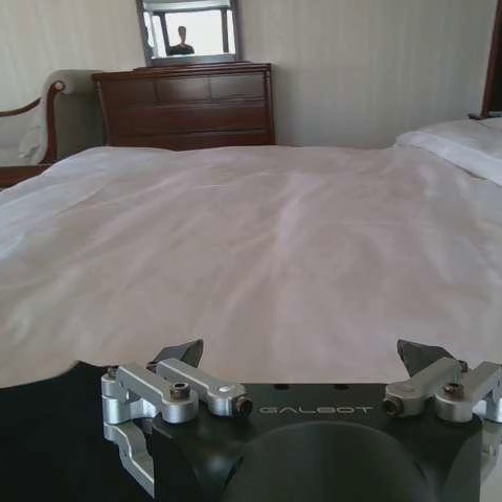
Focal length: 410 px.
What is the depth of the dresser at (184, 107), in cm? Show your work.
Real span ≈ 108.7 cm
Edge pixels: (102, 112), (271, 102)
Span in the image = √((271 - 102)² + (112 - 102)²) = 169 px
Depth = focal length × real span / span in the image = 410 × 108.7 / 169 = 263.7 cm
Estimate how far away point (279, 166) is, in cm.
98.6
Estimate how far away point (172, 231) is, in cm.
61.5
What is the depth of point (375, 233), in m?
0.561
